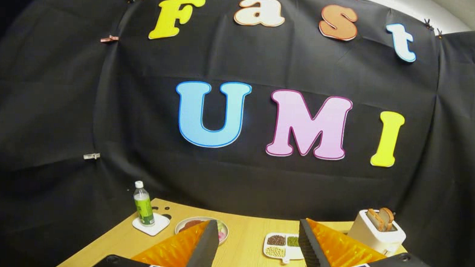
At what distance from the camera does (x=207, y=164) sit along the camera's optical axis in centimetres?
87.2

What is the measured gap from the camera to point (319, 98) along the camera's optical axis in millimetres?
755

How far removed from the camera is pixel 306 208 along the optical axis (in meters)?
0.80

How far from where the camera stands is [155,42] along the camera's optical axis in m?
0.87

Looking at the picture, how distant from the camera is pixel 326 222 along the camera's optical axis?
2.405ft

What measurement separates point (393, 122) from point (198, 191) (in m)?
1.00

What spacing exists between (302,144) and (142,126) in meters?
0.76

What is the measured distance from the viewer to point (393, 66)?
67.3 cm

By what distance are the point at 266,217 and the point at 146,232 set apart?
543 mm

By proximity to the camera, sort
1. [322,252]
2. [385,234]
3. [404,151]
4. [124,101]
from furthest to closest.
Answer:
[124,101] → [404,151] → [385,234] → [322,252]

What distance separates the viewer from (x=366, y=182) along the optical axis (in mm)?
747

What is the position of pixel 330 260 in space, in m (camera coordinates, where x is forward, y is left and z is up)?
(0.071, -0.045, -0.074)

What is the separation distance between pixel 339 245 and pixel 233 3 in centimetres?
107.1

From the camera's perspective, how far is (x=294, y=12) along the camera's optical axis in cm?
73.5

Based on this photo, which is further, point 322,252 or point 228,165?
point 228,165

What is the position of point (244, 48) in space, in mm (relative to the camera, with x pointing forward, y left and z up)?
(788, -20, 426)

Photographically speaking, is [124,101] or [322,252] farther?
[124,101]

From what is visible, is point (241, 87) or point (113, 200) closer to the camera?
point (241, 87)

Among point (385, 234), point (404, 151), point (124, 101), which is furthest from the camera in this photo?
point (124, 101)

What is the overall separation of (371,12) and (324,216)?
4.073 ft

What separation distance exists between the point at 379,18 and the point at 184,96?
1096 mm

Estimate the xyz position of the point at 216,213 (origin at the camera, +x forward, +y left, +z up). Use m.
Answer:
(0.868, 0.108, -0.432)

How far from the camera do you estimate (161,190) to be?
97.2cm
